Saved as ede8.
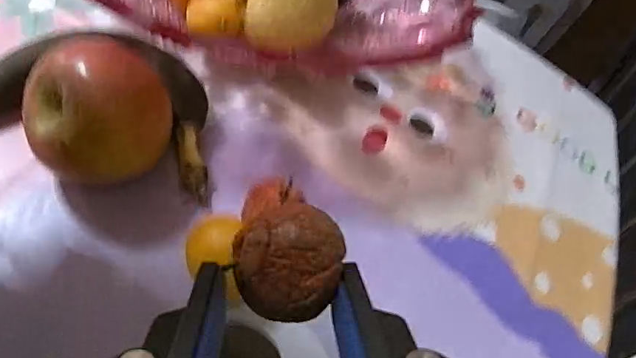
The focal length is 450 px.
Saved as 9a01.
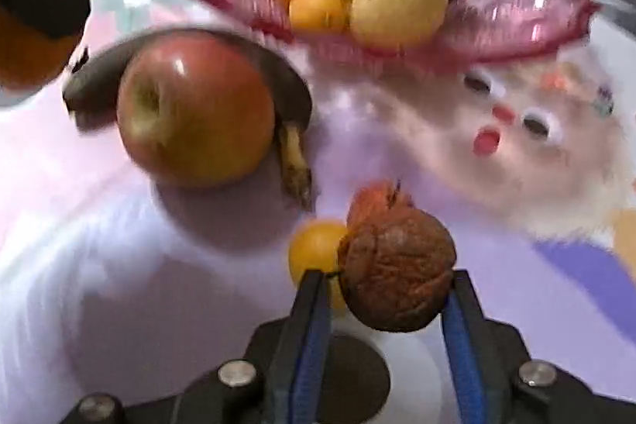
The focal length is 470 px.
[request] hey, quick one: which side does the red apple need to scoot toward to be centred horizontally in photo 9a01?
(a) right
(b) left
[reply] a
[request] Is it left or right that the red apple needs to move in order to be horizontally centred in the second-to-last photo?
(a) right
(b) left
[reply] a
